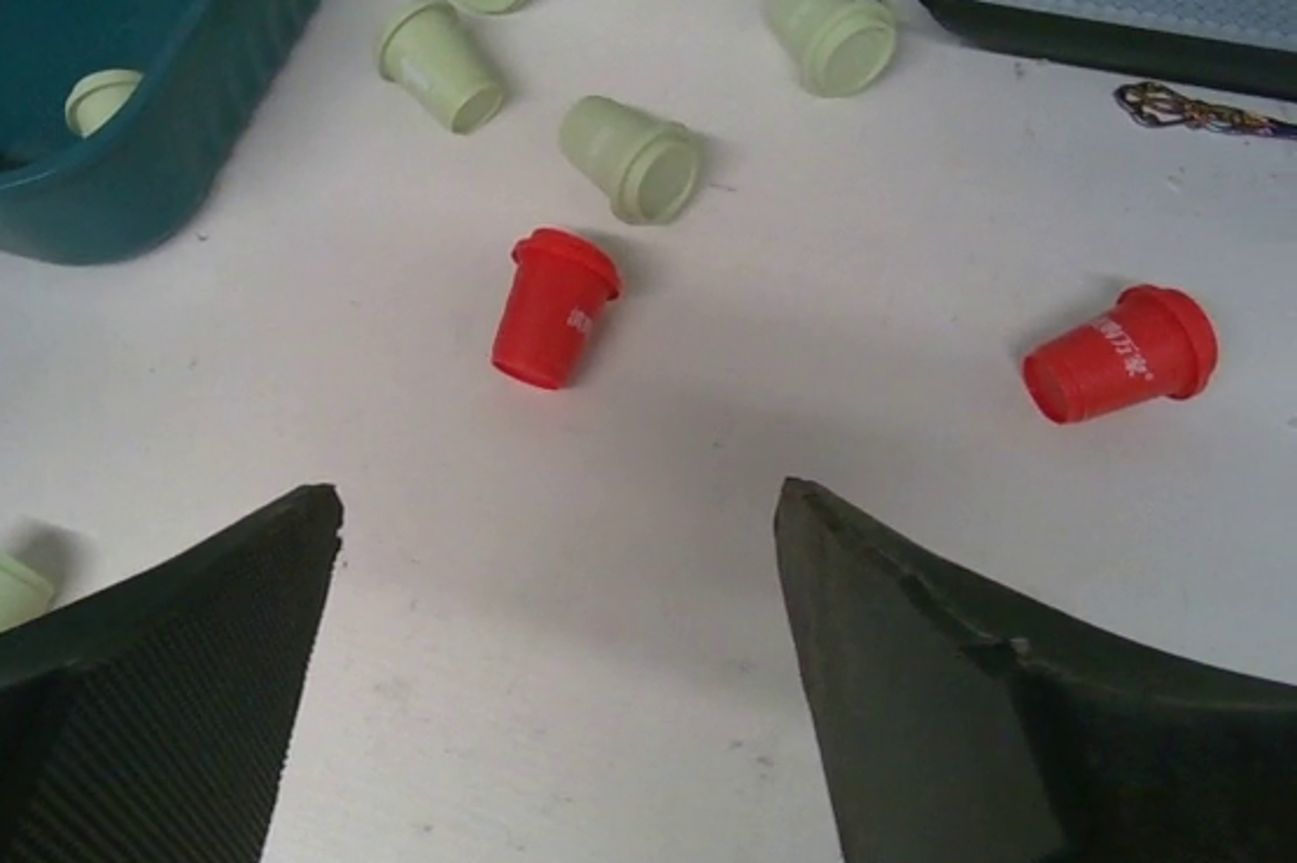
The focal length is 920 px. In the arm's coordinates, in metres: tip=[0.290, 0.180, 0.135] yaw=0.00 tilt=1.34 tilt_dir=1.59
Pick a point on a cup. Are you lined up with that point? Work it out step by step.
Cup: at (1153, 348)
Where the gripper would land if it went straight down: (567, 656)
Offset right in the image ~ 0.170 m
Offset up in the image ~ 0.079 m
Image right, in the arm's axes = (cos(yaw), sin(yaw)) = (cos(0.00), sin(0.00)) = (1.000, 0.000)
Image up, in the arm's axes = (-sin(yaw), cos(yaw)) = (0.000, 1.000)
Move = offset right * image right + offset up * image up = 0.170 * (1.000, 0.000) + 0.079 * (0.000, 1.000) = (0.170, 0.079) m
Target = tip + move = (0.290, 0.180) + (0.170, 0.079) = (0.460, 0.259) m
Length of the move = sqrt(0.170**2 + 0.079**2) = 0.187 m
Lined up (within 0.02 m)? 0.187 >= 0.02, so no
